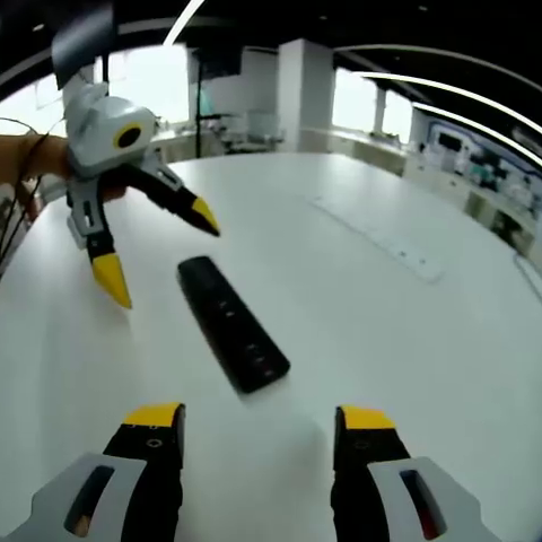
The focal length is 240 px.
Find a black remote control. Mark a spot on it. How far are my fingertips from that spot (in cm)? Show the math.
Where the fingertips would meet: at (276, 387), depth ≈ 12.8 cm
Black remote control: at (248, 355), depth ≈ 16.8 cm
Forward = object depth - fingertip depth = 16.8 - 12.8 = 4.0 cm
Right of the fingertips ≈ -1.7 cm
Down from the fingertips ≈ -0.9 cm
Distance = √(forward² + right² + down²) = √(4.0² + (-1.7)² + (-0.9)²) = 4.4 cm
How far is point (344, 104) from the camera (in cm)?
299.1
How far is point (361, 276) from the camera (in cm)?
26.1
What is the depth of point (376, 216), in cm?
40.2
